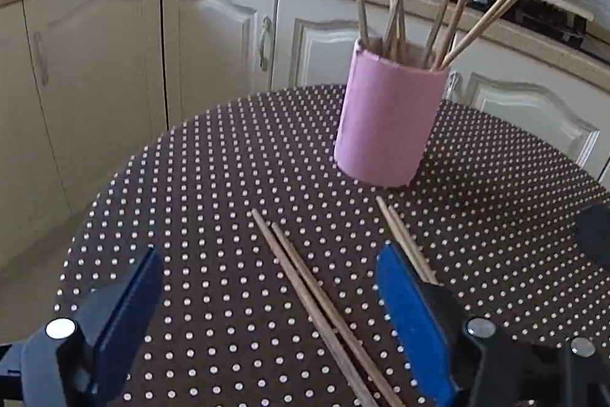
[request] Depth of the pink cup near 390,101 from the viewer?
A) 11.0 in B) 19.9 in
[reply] A
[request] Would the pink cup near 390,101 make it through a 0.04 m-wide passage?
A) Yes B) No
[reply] B
